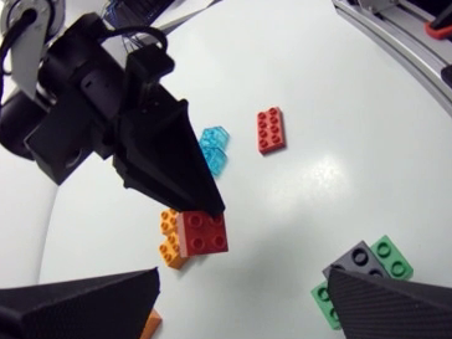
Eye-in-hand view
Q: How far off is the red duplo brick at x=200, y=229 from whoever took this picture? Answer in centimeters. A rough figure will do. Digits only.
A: 19
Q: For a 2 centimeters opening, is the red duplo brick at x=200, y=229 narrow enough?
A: No.
